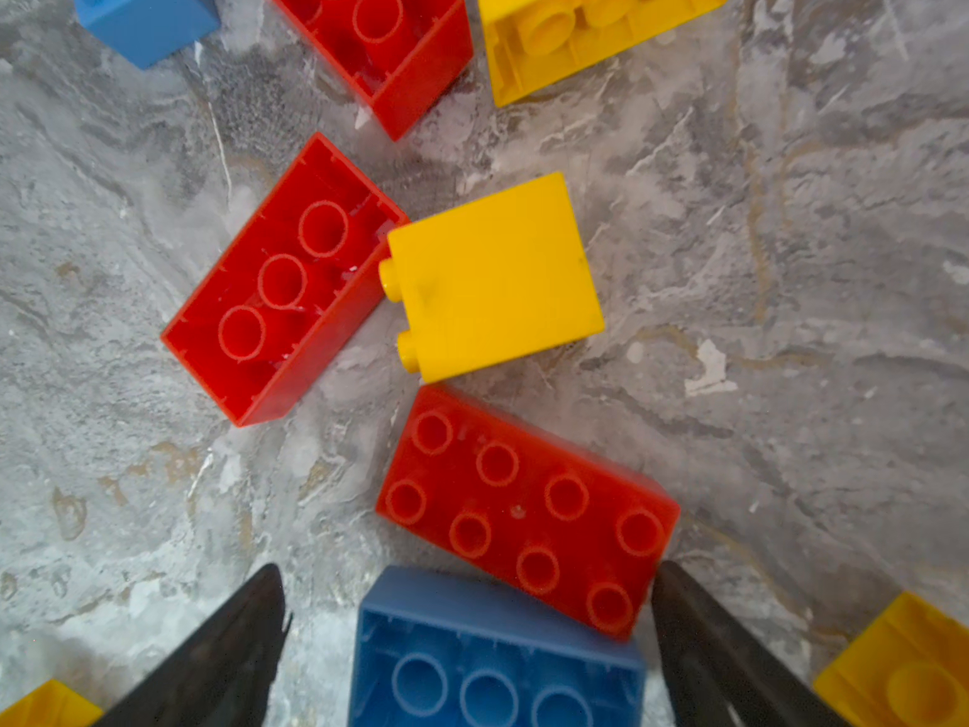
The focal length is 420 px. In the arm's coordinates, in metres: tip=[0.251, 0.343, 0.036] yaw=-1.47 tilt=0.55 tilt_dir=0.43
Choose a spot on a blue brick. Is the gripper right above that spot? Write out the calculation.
Blue brick: at (468, 656)
Going straight down, the gripper lands at: (465, 577)
Offset right in the image ≈ 0.001 m
Offset up in the image ≈ -0.017 m
Image right, in the arm's axes = (cos(yaw), sin(yaw)) = (cos(-1.47), sin(-1.47)) = (0.101, -0.995)
Image up, in the arm's axes = (-sin(yaw), cos(yaw)) = (0.995, 0.101)
Move = offset right · image right + offset up · image up = 0.001 · (0.101, -0.995) + (-0.017) · (0.995, 0.101) = (-0.017, -0.003) m
Target = tip + move = (0.251, 0.343) + (-0.017, -0.003) = (0.234, 0.340) m
Length of the move = √((-0.017)² + (-0.003)²) = 0.017 m
Lined up (within 0.02 m)? 0.017 < 0.02, so yes
